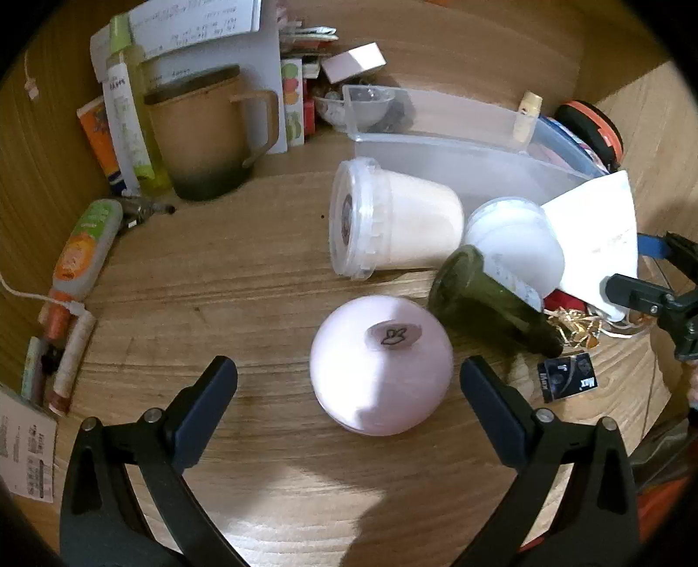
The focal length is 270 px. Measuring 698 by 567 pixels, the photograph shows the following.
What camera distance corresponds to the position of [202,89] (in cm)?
13.5

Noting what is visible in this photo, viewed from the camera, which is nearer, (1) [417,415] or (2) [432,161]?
(1) [417,415]

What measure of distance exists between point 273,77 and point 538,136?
1.054ft

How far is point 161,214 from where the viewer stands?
0.204 meters

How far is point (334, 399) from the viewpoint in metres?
0.092

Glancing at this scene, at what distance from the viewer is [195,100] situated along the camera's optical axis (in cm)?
13.8

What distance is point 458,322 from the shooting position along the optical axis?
122 mm

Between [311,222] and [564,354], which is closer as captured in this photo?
[564,354]

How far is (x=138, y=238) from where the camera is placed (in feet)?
0.605

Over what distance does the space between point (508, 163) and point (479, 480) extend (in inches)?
7.44

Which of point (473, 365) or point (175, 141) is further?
point (175, 141)

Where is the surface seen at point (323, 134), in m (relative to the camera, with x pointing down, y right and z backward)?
(-0.190, -0.030, -0.305)

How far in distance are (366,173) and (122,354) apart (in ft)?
0.587

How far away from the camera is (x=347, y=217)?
131 millimetres

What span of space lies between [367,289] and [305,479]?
0.357ft

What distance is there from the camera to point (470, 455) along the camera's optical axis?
99 mm

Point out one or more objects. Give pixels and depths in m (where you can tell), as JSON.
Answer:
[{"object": "tan mug", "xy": [205, 140], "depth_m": 0.168}, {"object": "dark green bottle", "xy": [484, 301], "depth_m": 0.106}, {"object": "pink round candle", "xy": [381, 364]}, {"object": "white jar", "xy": [514, 244], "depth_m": 0.119}, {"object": "small black card", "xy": [567, 377], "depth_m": 0.107}]

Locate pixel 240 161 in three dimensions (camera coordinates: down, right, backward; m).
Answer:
(-0.107, -0.094, -0.207)
